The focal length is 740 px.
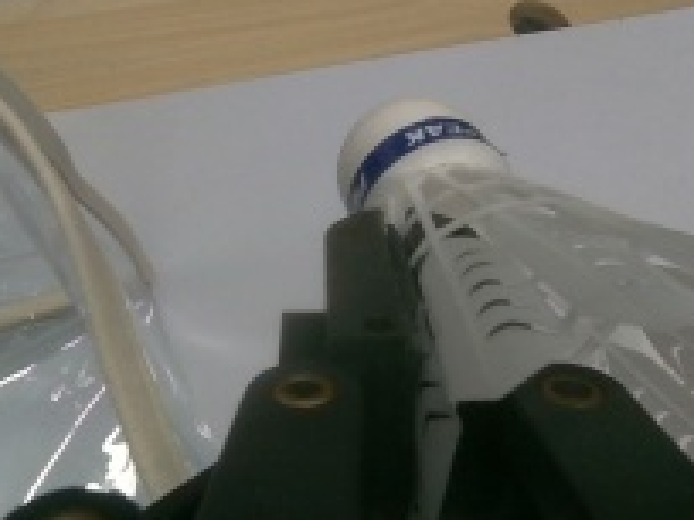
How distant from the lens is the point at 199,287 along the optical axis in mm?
355

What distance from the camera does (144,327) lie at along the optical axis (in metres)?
0.339

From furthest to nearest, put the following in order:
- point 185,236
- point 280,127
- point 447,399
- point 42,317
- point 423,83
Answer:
point 423,83 → point 280,127 → point 185,236 → point 42,317 → point 447,399

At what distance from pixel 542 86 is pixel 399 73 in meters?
0.097

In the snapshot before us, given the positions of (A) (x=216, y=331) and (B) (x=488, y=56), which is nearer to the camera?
(A) (x=216, y=331)

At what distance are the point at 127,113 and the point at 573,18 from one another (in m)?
0.341

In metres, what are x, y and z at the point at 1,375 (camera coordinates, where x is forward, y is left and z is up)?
(0.314, 0.149, -0.050)

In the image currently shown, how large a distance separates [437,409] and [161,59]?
39.6 cm

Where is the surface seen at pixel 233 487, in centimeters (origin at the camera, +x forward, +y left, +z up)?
(6.1, 0.9, -1.9)

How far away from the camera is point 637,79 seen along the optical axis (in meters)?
0.498

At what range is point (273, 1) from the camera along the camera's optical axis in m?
0.475

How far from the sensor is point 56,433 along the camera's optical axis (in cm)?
31.0

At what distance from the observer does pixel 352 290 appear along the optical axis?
0.092 m

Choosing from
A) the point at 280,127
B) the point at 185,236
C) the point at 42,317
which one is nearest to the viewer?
the point at 42,317

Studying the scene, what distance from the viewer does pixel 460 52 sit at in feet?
1.529

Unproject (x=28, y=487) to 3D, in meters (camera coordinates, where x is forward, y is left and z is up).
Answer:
(0.300, 0.130, -0.093)

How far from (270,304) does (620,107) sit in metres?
0.276

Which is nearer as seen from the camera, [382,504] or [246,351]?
[382,504]

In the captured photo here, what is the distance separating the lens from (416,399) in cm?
8.4

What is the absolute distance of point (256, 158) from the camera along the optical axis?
395mm

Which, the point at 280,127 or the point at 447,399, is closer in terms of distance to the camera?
the point at 447,399

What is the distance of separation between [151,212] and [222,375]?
0.297 ft

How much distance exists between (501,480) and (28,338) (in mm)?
291
